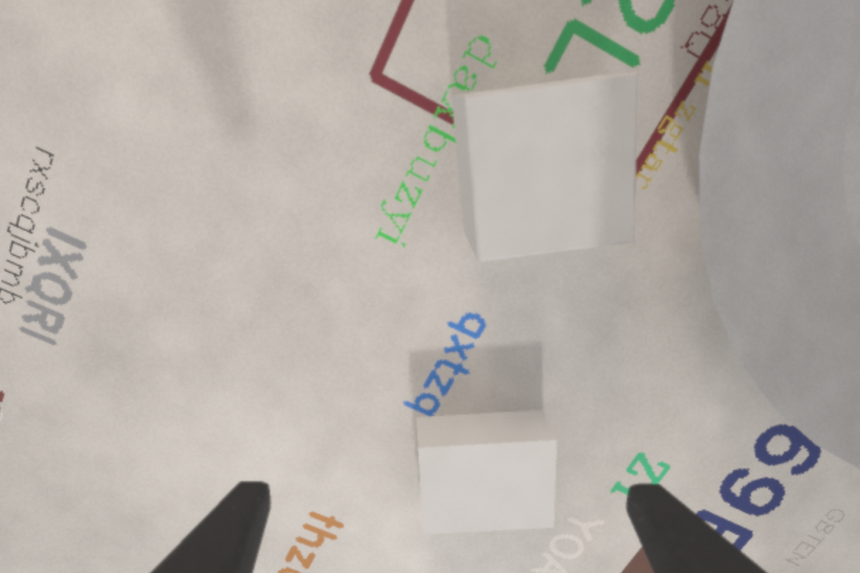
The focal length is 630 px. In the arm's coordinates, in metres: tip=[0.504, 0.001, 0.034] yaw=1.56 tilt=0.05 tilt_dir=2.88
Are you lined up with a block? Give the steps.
Block: pixel (487, 471)
Spot straight below the gripper: (433, 380)
Error right in the image ≈ 0.015 m
Error up in the image ≈ -0.022 m
Image right, in the arm's axes = (cos(yaw), sin(yaw)) = (cos(1.56), sin(1.56)) = (0.011, 1.000)
Image up, in the arm's axes = (-sin(yaw), cos(yaw)) = (-1.000, 0.011)
Move = error right × image right + error up × image up = 0.015 × (0.011, 1.000) + (-0.022) × (-1.000, 0.011) = (0.022, 0.015) m
Target = tip + move = (0.504, 0.001) + (0.022, 0.015) = (0.526, 0.016) m
Length of the move = √(0.022² + 0.015²) = 0.027 m
Lined up (within 0.02 m)? 0.027 ≥ 0.02, so no
